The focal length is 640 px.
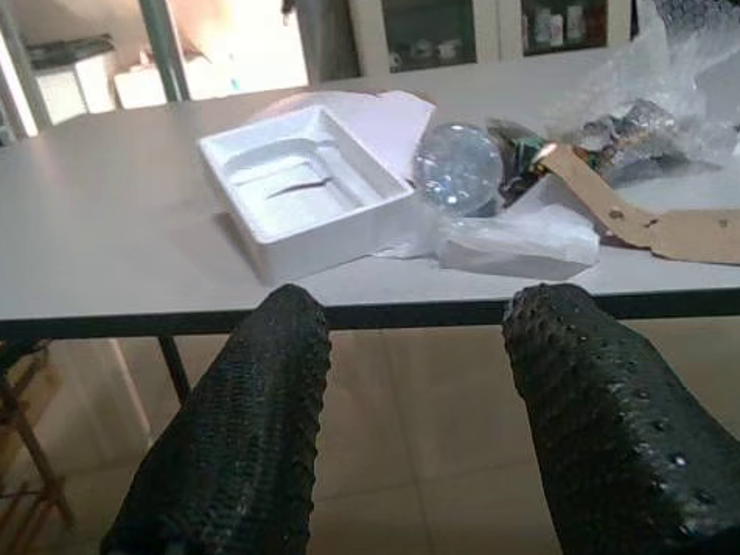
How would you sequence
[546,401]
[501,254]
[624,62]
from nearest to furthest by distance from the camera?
1. [546,401]
2. [501,254]
3. [624,62]

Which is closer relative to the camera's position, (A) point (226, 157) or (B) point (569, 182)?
(B) point (569, 182)

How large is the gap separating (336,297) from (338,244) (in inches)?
1.36

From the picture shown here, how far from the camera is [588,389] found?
0.234 ft

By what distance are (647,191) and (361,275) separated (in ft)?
0.607

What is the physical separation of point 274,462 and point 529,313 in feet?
0.154

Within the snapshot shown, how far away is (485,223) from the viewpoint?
0.341m

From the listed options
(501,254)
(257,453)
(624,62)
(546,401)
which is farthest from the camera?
(624,62)

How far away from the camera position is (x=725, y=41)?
15.86 inches

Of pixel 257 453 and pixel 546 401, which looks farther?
pixel 546 401

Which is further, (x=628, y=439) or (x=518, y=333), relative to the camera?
(x=518, y=333)

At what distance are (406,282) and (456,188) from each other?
6.5 cm

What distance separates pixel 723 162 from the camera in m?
0.396

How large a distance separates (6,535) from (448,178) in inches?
39.33

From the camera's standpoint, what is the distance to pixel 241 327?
0.280 feet

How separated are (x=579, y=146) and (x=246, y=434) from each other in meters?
0.362

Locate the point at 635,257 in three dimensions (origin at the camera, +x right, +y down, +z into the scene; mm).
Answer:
(132, -10, 314)

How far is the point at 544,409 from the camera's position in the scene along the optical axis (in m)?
0.084

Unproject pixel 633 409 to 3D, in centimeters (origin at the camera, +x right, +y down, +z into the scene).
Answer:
(2.7, 1.4, 6.5)

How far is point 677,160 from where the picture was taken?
1.293 ft

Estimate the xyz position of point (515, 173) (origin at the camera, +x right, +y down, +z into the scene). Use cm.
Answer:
(8.8, -6.4, 38.1)

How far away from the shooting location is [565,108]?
411mm

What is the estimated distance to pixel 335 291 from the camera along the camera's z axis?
12.71 inches
